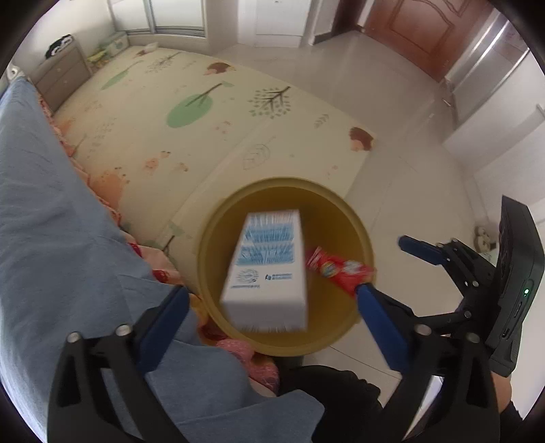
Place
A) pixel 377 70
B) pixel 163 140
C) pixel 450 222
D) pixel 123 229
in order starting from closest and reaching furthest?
1. pixel 123 229
2. pixel 163 140
3. pixel 450 222
4. pixel 377 70

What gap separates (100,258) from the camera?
183 millimetres

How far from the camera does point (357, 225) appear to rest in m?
0.34

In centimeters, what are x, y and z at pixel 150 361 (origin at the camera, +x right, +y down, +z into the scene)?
(-5.0, 5.4, 6.1)

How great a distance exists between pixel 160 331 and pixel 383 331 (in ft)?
0.33

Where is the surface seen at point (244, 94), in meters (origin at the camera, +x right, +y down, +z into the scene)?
(-0.124, -0.559, 0.742)

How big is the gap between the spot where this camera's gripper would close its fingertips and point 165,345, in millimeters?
76

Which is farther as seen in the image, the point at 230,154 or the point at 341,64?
the point at 341,64

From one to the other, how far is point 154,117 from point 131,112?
6.34 inches

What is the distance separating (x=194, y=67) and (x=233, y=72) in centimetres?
22.1

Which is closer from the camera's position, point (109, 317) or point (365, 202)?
point (109, 317)

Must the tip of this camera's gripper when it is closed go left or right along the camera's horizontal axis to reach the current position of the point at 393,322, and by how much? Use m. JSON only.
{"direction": "right", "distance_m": 0.052}

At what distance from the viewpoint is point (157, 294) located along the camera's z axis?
22.6cm

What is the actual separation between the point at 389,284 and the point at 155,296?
0.66 m

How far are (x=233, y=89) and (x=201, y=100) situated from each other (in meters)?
0.15

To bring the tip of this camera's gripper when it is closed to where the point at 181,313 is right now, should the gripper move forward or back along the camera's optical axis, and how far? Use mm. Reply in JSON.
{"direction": "back", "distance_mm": 34}

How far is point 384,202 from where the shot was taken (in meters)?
0.68

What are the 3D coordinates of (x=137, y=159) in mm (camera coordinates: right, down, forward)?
(-489, -245, 607)

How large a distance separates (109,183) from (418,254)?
86.1 cm

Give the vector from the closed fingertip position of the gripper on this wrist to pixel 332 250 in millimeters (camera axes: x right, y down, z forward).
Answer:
(129, 15, 319)

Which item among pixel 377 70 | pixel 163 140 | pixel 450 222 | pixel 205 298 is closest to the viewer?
pixel 205 298

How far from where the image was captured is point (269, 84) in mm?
778

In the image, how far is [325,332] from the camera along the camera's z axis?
1.027 ft

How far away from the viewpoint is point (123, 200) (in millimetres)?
562

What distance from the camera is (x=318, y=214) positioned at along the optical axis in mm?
406

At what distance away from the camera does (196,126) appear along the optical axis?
66.9cm

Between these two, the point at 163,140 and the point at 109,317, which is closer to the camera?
the point at 109,317
